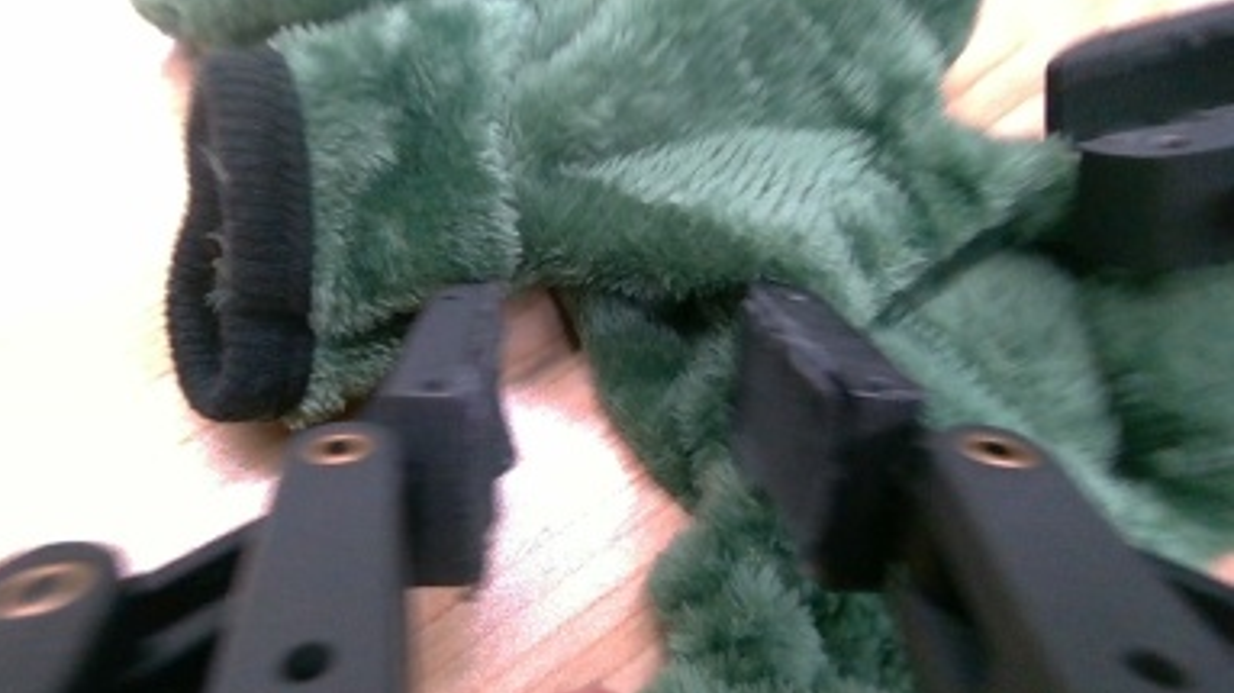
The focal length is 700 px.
Need the black ribbed cuff at <240, 333>'s length. Roughly is fine. Answer in a sentence.
I make the black ribbed cuff at <240, 333> about 5 cm.
At what distance from the camera does the black ribbed cuff at <240, 333> appear? Roughly is fine. Tell me briefly.
Approximately 9 cm.
Exceeds 4 cm in width: the black ribbed cuff at <240, 333>? Return a boolean.
False
